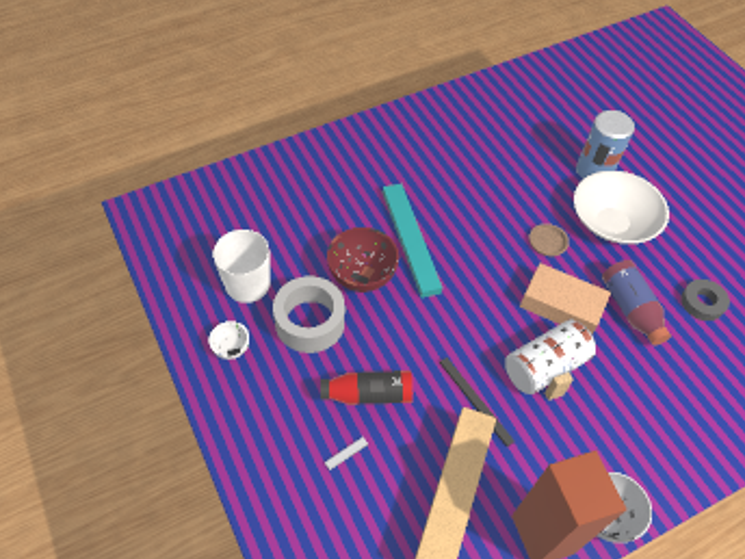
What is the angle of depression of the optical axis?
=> 56°.
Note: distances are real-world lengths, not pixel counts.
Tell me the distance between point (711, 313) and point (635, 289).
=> 13.2 centimeters.
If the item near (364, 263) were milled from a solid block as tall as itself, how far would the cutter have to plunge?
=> 5.3 centimeters.
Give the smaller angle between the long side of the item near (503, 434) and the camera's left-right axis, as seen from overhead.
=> 56°.
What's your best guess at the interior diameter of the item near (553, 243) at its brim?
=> 5.8 centimeters.
